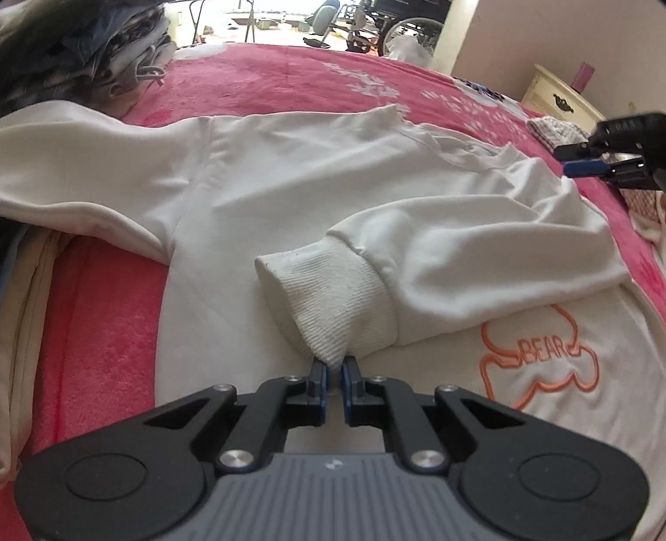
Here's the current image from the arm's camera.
The z-distance from the camera to the pink bedspread at [286, 79] is 15.2 inches.
Looking through the camera, the cream cabinet at [560, 96] is about 39.8 inches away.
The segment joining the spot at [198, 283] and the spot at [443, 417] has a length of 6.0 inches.
Checking the spot at [487, 248] against the wheelchair at [412, 18], the farther from the camera turns out to be the wheelchair at [412, 18].
Between the wheelchair at [412, 18] and the cream cabinet at [560, 96], the distance is 36.5 inches.
Measured from the camera, the spot at [493, 48] is 45.6 inches away.
The direct distance between the white sweatshirt at [295, 175] and the pink bedspread at [286, 79] works out to 9.0 inches.
